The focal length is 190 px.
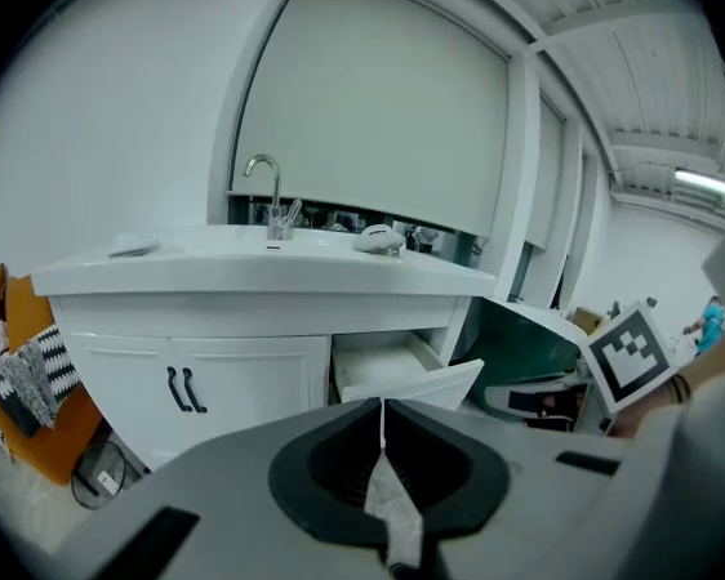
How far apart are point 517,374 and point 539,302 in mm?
1583

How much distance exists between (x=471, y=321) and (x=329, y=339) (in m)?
0.732

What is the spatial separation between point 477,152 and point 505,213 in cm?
45.3

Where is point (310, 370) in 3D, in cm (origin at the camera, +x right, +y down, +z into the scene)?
(-10.8, 16.3, 37.3)

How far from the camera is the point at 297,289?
27.8 centimetres

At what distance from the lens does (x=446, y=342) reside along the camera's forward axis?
46.7 cm

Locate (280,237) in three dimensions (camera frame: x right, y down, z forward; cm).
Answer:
(-27.8, -17.8, 63.6)

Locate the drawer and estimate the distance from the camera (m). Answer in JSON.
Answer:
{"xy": [400, 371], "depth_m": 0.453}

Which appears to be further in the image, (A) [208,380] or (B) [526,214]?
(B) [526,214]

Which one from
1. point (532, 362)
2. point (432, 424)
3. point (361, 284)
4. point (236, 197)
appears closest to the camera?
point (432, 424)

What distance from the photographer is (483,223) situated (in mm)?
1195

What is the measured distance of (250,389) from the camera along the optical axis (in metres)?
0.347

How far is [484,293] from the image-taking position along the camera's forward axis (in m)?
0.403

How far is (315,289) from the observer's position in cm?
28.7

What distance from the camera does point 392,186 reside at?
3.146 ft

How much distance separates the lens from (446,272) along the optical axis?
34.9 centimetres

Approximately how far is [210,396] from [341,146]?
105.4cm

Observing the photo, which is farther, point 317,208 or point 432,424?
point 317,208
